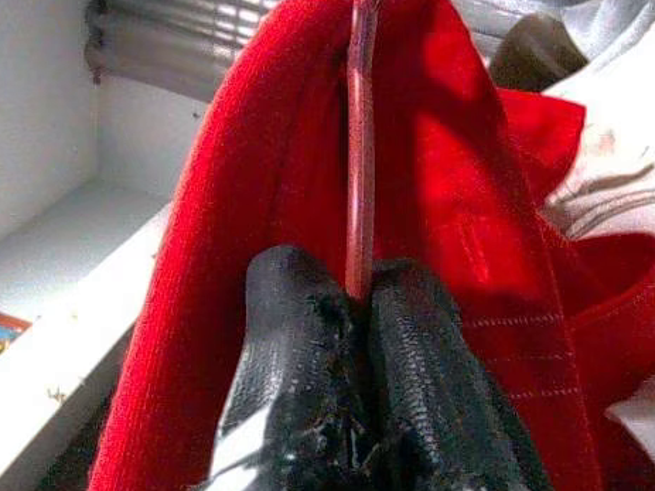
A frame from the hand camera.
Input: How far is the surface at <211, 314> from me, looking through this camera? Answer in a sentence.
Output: In camera coordinates, the surface at <211, 314> has a depth of 92 mm.
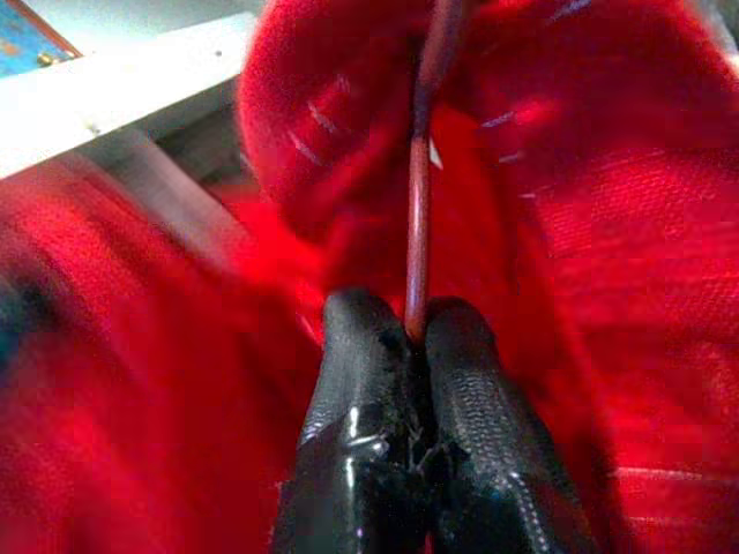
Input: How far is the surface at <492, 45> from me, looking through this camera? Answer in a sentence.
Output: In camera coordinates, the surface at <492, 45> has a depth of 91 mm.
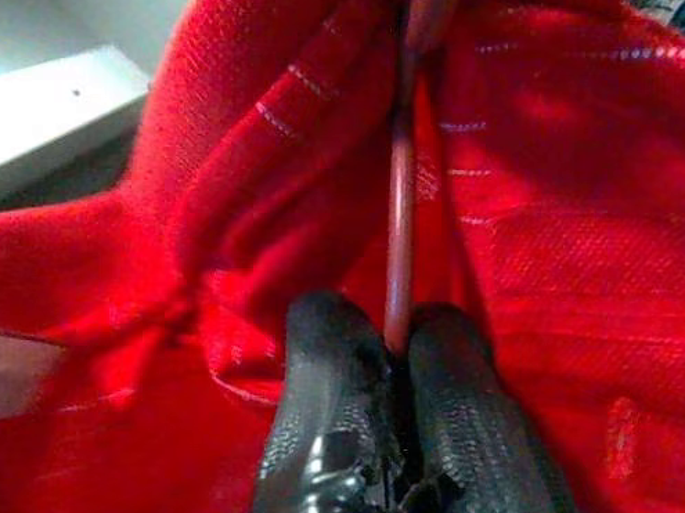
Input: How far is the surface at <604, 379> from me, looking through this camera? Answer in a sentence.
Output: In camera coordinates, the surface at <604, 379> has a depth of 86 mm.
